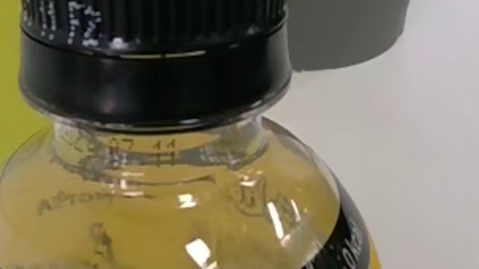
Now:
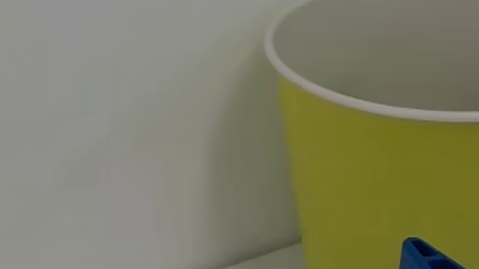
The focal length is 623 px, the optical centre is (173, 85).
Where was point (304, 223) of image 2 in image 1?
out of view
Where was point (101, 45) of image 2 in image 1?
out of view
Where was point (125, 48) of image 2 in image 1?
out of view
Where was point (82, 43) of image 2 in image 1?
out of view
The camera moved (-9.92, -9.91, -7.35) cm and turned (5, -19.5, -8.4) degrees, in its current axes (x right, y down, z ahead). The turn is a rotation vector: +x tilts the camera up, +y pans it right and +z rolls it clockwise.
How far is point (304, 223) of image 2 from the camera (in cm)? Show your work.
Same point in image 1: out of view, so can't triangulate
Depth ~ 43.1 cm
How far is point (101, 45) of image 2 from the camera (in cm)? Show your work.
Same point in image 1: out of view, so can't triangulate
Depth ~ 42.5 cm
